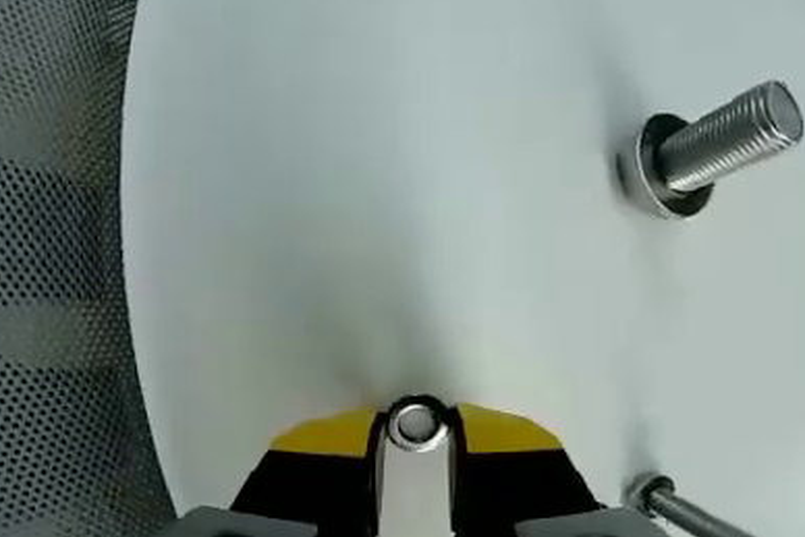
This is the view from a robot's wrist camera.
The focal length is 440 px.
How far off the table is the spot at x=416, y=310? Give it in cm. 0.0 cm
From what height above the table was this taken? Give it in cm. 13.4 cm
